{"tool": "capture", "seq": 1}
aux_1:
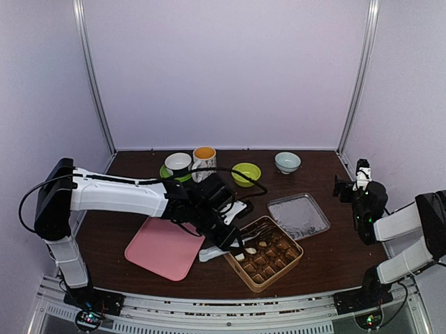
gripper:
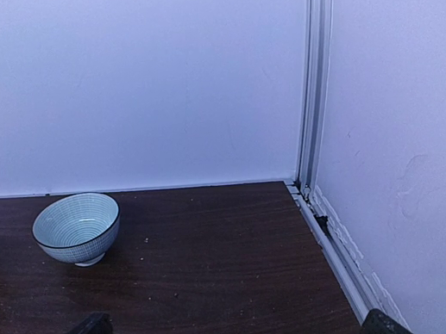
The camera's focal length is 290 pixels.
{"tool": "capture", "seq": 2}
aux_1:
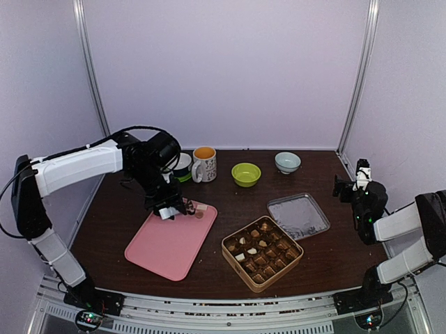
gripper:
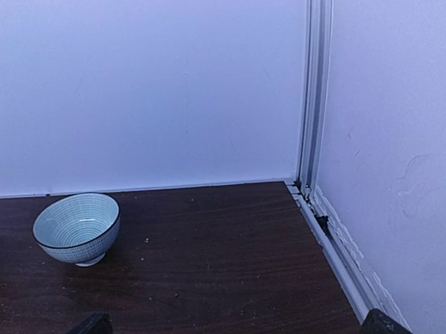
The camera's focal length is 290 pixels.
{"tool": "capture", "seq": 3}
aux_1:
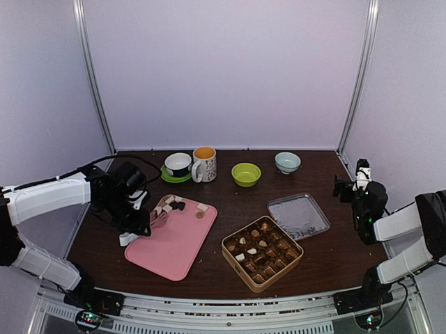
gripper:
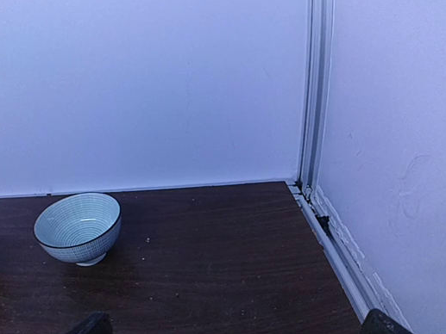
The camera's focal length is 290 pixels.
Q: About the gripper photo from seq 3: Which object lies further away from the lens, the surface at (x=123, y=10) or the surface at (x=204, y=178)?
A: The surface at (x=204, y=178)
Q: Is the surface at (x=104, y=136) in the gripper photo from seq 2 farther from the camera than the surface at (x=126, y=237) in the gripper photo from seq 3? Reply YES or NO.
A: YES
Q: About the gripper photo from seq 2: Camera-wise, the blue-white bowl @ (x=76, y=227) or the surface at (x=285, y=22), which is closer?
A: The blue-white bowl @ (x=76, y=227)
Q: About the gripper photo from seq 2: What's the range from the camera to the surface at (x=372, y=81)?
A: 304 mm
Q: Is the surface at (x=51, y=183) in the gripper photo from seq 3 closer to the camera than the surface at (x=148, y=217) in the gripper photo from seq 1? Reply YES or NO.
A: NO
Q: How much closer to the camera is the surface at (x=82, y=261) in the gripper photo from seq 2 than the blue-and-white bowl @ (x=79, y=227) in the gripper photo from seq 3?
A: 59 mm
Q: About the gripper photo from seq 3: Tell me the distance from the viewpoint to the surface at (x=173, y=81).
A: 434 mm
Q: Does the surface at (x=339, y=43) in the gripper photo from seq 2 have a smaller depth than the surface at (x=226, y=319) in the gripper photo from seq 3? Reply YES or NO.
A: NO
